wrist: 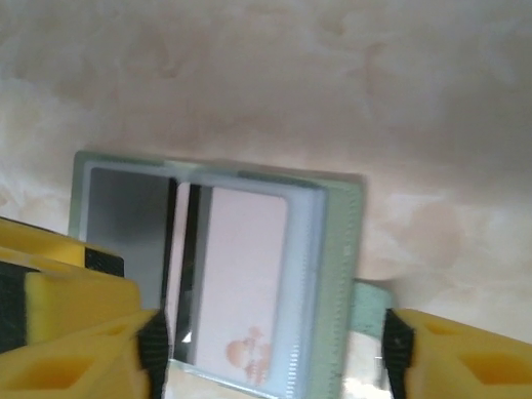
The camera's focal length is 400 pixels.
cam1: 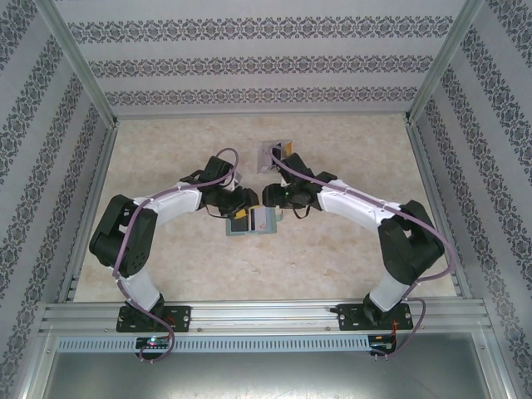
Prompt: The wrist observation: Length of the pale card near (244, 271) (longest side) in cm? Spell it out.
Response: nine centimetres

